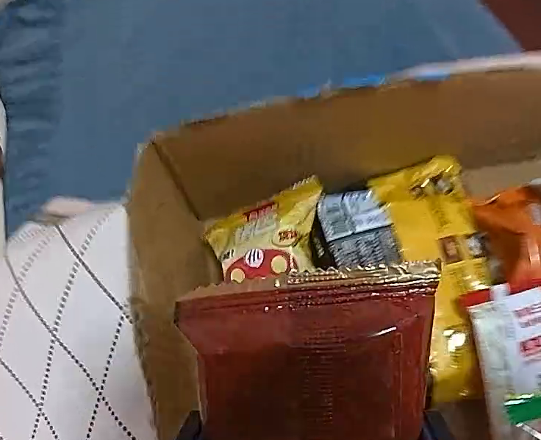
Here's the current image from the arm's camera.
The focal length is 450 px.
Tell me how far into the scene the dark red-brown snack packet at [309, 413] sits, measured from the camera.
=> Depth: 3.8 in.
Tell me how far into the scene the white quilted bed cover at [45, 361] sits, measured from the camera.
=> Depth: 11.7 in.
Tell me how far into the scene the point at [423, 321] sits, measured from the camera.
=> Depth: 3.8 in.
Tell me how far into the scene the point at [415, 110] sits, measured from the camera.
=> Depth: 9.7 in.
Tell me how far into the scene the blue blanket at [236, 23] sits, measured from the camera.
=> Depth: 37.6 in.
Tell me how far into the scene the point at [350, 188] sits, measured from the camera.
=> Depth: 11.4 in.
